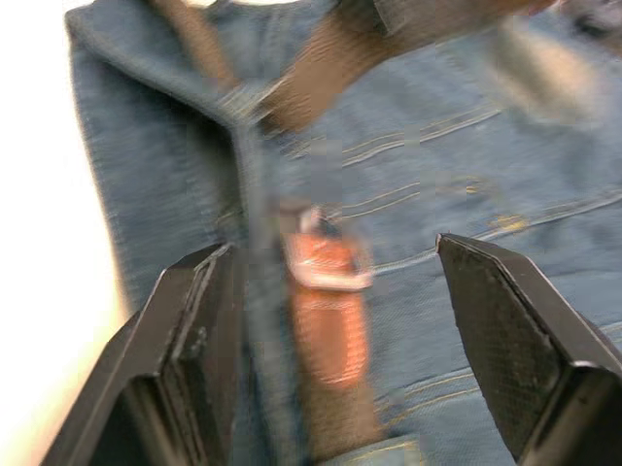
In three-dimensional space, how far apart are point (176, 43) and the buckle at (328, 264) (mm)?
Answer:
156
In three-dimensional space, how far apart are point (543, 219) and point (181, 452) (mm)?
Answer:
231
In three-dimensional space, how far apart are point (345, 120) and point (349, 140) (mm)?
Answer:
16
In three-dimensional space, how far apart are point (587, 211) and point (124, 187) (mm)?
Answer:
261
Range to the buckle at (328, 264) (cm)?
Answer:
15
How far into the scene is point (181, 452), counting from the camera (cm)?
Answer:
6
